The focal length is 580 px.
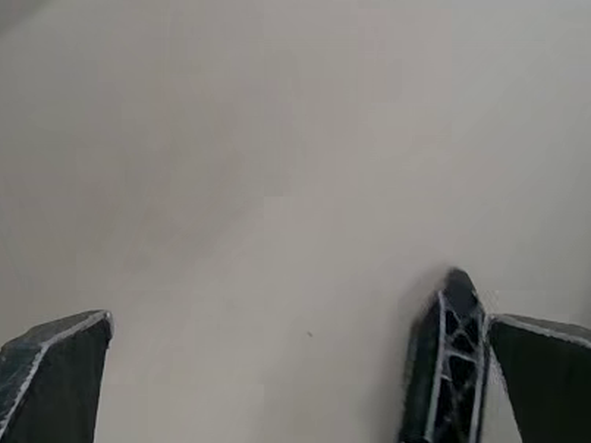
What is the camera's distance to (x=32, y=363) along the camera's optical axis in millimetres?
69

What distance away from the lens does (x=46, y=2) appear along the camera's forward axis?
26.9 cm

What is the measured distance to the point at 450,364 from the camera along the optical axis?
188mm

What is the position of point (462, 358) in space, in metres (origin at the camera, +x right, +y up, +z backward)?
(0.056, -0.046, -0.190)

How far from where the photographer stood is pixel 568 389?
0.08 m

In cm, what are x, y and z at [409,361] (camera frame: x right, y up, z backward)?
(4.0, -4.9, -19.5)

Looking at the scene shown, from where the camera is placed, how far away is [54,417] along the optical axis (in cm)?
7.0

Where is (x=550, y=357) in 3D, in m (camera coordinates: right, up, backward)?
(0.037, -0.020, -0.083)

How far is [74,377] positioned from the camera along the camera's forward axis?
0.08 meters

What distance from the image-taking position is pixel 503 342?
98 mm

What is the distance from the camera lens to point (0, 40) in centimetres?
25.7

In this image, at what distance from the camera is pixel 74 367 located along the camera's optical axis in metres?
0.08
